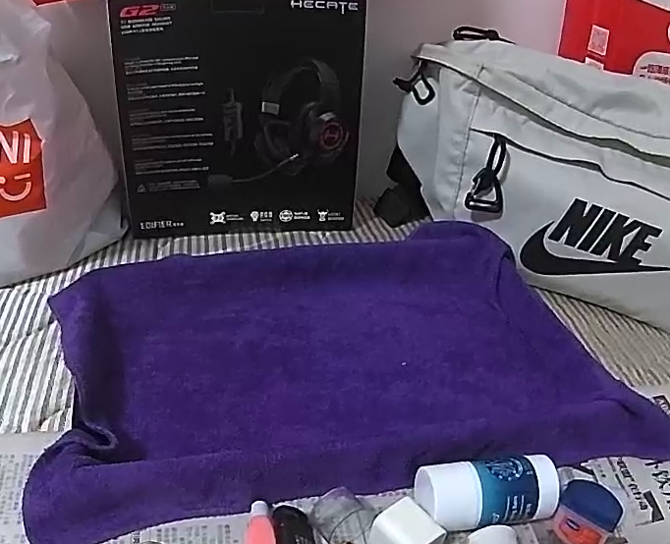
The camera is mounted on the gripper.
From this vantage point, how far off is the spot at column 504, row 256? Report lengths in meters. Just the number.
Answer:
0.488
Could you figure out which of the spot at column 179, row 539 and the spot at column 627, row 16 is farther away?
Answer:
spot at column 627, row 16
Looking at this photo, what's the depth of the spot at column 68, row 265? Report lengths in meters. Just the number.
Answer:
0.500
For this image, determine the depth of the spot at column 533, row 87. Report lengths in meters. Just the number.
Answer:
0.484
